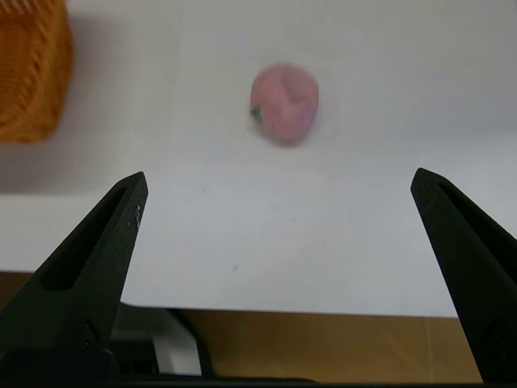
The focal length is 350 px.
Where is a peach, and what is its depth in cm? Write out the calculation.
Position in the image: (284, 104)
Opposite edges: (271, 140), (295, 65)
Size in pixels = sqrt((295 - 271)^2 + (140 - 65)^2) = 79 px
True size: about 6.6 cm
Depth = focal length * true size / size in pixels = 350 * 6.6 / 79 = 29.2 cm
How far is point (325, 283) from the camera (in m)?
0.284
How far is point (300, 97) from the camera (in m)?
0.283
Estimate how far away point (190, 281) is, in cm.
28.3
